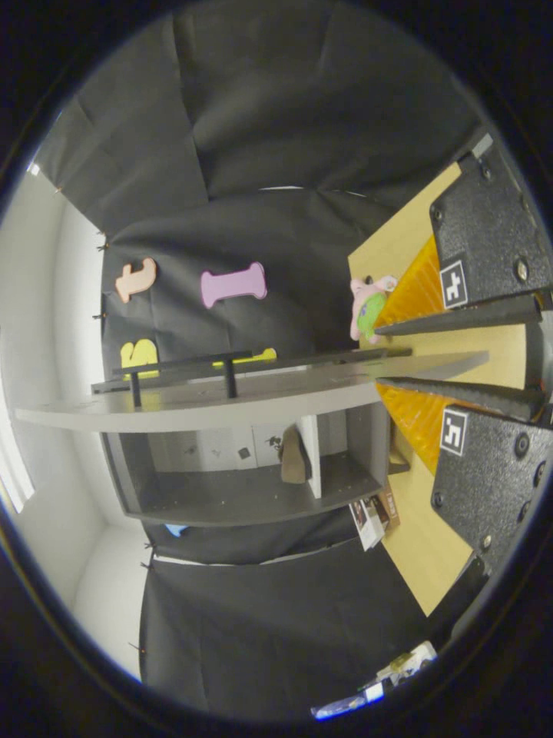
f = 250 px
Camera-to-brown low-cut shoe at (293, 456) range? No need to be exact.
approximately 0.66 metres
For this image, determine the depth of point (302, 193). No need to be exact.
approximately 0.97 metres
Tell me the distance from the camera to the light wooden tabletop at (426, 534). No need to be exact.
approximately 0.49 metres
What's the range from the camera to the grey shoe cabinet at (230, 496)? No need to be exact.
approximately 0.67 metres
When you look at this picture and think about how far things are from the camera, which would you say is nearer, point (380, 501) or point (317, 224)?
point (380, 501)
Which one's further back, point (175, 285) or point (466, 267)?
point (175, 285)
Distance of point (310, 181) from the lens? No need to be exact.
approximately 0.92 metres
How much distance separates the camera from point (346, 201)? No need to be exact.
approximately 1.01 metres
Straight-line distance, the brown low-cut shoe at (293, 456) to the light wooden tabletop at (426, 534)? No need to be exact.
approximately 0.55 metres
